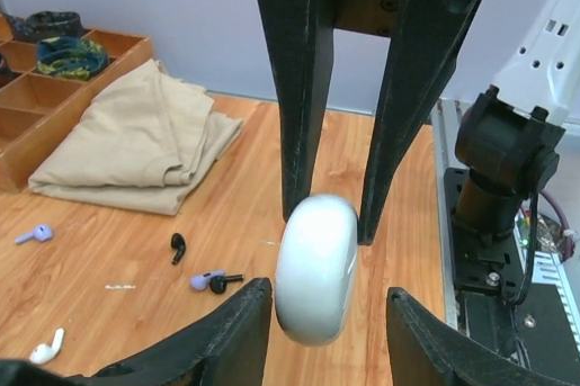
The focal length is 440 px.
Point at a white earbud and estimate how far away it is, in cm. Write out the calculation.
Pixel: (317, 254)
Endpoints: (305, 344), (326, 195)
Apparent size = √((326 − 305)² + (344 − 195)²) = 150 px
True size ≈ 4.5 cm
Distance = focal length × true size ÷ apparent size = 440 × 4.5 ÷ 150 = 13.2 cm
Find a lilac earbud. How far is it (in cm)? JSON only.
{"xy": [42, 232], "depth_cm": 42.1}
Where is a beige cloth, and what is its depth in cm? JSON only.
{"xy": [149, 137], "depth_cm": 51.7}
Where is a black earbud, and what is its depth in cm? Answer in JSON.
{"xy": [177, 241], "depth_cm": 42.5}
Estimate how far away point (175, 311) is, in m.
0.380
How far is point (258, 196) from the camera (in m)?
0.502
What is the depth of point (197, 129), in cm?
53.7
